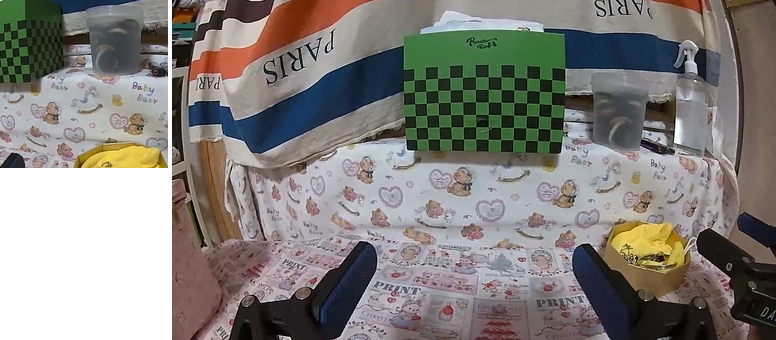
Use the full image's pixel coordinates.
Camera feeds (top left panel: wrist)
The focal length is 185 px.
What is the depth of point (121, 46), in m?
0.260
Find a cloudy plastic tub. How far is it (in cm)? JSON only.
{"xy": [115, 39], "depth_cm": 25.6}
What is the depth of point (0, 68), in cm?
25.5
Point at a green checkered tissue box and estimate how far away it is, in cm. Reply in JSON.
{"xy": [8, 42], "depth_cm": 23.8}
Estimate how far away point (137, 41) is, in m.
0.270
